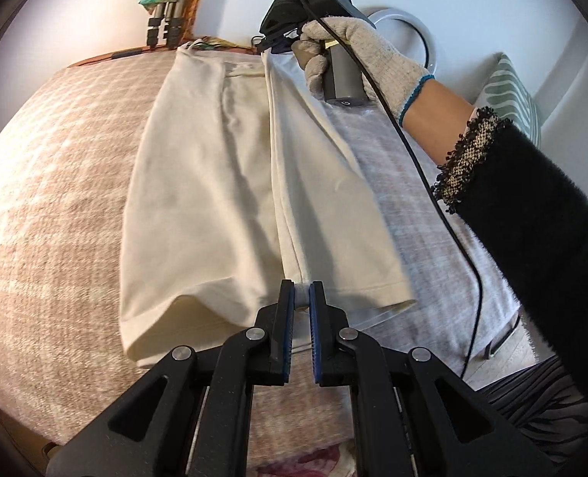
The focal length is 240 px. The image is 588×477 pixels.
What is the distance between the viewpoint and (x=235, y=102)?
0.772ft

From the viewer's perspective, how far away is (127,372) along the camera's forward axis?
94mm

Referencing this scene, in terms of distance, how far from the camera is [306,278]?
0.442 ft

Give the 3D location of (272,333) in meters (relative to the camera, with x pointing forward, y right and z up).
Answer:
(0.079, -0.008, -0.033)

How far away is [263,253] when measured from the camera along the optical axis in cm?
14.3

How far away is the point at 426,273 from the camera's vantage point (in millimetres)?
195

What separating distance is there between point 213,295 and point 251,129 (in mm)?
169

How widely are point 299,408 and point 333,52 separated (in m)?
0.277

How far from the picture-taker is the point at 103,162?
156 mm

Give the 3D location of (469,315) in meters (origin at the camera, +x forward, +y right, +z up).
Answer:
(0.185, 0.177, -0.081)

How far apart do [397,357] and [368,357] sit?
12 mm

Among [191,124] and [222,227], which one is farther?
[191,124]

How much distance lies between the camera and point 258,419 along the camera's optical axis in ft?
0.338

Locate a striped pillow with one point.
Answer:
(510, 97)

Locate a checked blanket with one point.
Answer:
[56, 177]

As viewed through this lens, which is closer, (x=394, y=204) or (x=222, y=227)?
(x=222, y=227)

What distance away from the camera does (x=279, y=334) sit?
0.256 feet

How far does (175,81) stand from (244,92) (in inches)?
3.79

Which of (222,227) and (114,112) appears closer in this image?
(222,227)
